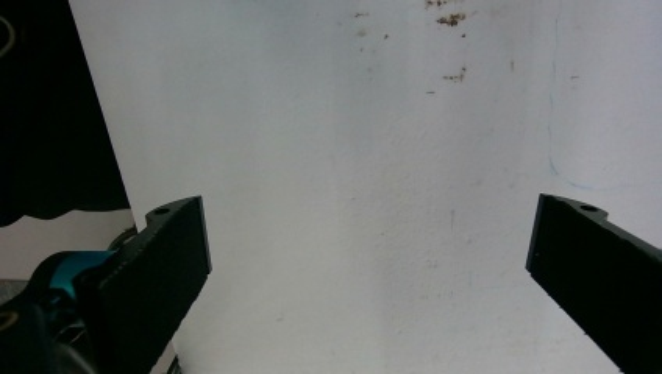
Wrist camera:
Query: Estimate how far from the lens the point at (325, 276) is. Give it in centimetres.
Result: 26.2 centimetres
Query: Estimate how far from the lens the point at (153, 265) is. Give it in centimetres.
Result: 7.3 centimetres
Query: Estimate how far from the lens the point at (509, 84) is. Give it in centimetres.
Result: 21.3 centimetres
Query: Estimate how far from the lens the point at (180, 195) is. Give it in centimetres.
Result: 25.0 centimetres
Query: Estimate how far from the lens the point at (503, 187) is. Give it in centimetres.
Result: 23.3 centimetres
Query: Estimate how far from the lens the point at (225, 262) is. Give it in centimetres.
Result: 26.4 centimetres
